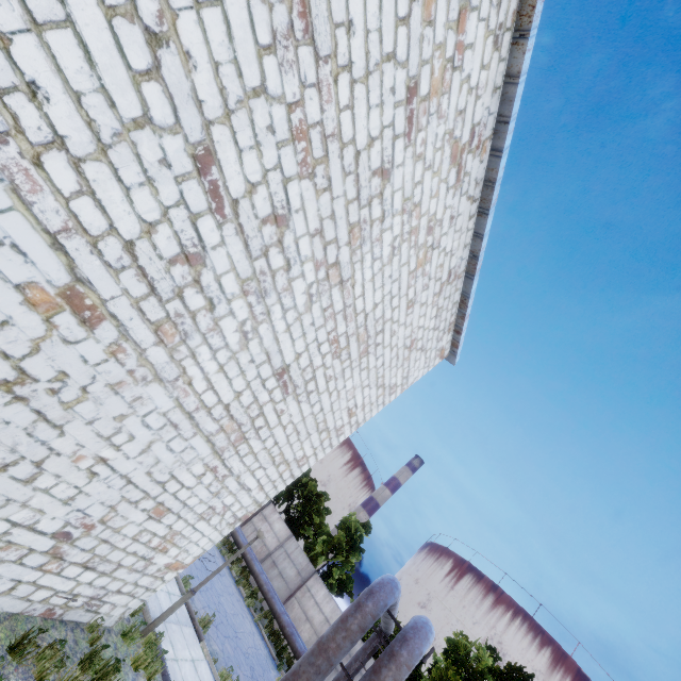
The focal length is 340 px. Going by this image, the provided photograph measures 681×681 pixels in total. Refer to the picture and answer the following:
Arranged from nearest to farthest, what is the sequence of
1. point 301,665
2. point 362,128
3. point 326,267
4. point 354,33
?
1. point 354,33
2. point 362,128
3. point 326,267
4. point 301,665

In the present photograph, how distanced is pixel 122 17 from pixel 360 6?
8.49 ft

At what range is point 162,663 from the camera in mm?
7367

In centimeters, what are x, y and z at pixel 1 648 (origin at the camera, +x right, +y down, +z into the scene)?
(-479, 435, 481)

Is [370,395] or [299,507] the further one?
[299,507]

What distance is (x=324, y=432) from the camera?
870cm

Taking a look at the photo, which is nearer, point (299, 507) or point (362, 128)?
point (362, 128)

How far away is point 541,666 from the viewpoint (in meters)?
61.2

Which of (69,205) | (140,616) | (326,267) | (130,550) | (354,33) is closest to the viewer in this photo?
(69,205)

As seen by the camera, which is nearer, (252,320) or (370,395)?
(252,320)

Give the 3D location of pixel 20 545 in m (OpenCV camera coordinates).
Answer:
(-4.46, 2.86, 4.75)

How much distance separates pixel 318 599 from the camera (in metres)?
21.1

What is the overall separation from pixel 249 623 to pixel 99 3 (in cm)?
2181

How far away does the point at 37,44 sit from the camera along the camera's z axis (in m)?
2.58

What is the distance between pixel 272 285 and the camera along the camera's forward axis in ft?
17.1

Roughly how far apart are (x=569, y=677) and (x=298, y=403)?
291 feet

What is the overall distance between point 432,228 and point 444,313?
3.10 meters

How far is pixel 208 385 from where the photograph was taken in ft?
17.8

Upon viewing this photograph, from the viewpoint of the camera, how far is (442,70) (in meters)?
5.12

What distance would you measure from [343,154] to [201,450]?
213 inches

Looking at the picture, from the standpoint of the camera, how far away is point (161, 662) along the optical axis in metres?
7.43

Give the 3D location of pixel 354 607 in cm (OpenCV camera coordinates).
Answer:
(32, 589, 752)

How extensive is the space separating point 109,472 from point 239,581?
17.9 meters
